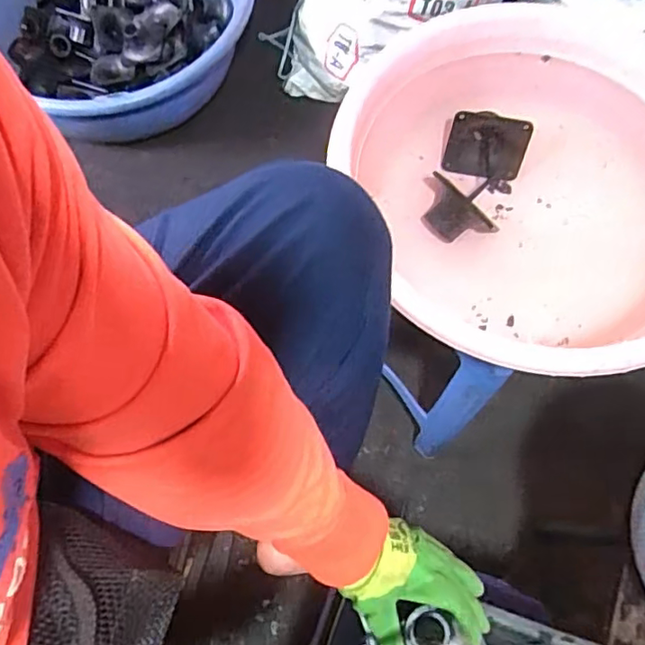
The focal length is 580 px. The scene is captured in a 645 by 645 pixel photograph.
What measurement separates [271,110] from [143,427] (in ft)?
4.040

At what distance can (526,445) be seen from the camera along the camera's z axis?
1.005m

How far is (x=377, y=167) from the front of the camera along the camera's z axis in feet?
2.289

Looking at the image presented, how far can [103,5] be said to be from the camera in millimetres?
1244

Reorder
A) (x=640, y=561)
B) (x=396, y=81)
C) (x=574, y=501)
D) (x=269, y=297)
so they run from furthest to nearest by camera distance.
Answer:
(x=574, y=501)
(x=396, y=81)
(x=640, y=561)
(x=269, y=297)

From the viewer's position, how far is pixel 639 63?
70.9 cm

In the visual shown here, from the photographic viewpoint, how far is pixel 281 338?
0.407 meters

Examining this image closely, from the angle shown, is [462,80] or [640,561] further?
[462,80]

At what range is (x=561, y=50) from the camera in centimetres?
72.0

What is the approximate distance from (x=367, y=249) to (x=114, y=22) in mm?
1118

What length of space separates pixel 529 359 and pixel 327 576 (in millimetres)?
258

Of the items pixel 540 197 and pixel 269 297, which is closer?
pixel 269 297

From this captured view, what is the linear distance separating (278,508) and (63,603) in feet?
0.454

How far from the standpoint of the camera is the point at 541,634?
1.636 feet

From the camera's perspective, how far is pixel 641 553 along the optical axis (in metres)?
0.568

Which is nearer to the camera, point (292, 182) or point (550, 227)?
point (292, 182)

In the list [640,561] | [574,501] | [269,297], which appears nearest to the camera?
[269,297]

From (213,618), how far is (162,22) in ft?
3.937

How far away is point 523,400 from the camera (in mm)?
1032

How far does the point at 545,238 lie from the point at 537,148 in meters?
0.115

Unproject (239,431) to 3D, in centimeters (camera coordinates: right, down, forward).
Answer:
(-4.8, 6.2, 32.8)

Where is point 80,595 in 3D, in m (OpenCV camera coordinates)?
(-0.122, 0.138, 0.284)

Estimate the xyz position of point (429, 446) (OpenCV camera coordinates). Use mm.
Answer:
(187, 219, 1024)
